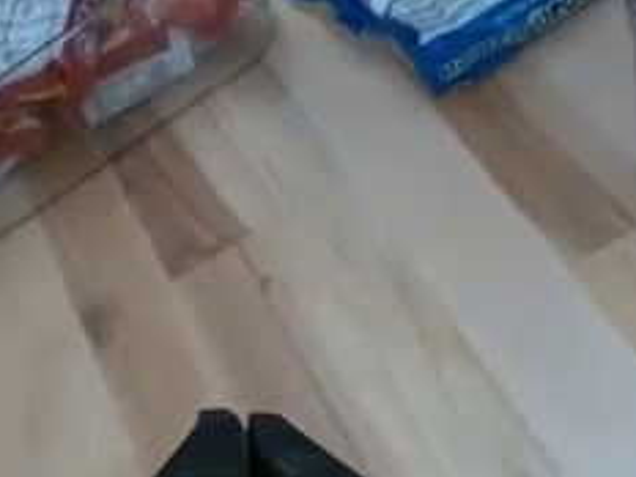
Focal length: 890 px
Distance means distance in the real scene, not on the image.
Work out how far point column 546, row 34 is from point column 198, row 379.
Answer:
Just about 20.0 centimeters.
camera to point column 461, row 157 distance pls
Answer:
37.1 centimeters from the camera.
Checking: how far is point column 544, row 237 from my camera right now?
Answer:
Close to 34.5 centimeters.
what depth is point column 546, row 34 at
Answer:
39.0 centimeters from the camera.
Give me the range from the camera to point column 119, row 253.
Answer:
Around 39.1 centimeters.
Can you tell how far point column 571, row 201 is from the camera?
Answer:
About 35.1 centimeters.
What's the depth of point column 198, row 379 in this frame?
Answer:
I'd say 35.1 centimeters.
